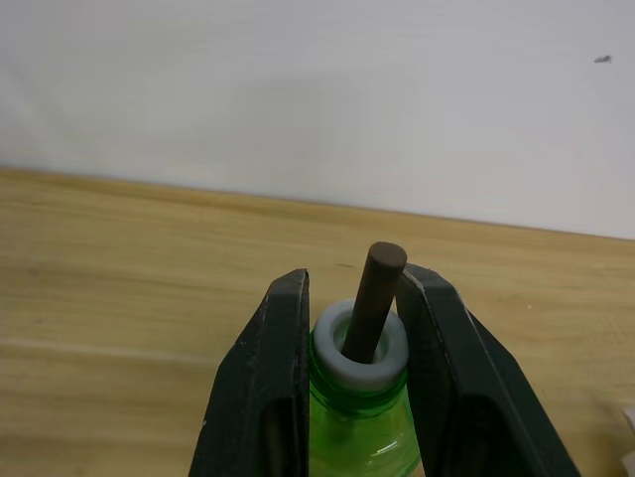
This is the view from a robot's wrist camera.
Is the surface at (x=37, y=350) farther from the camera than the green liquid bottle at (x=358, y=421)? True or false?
true
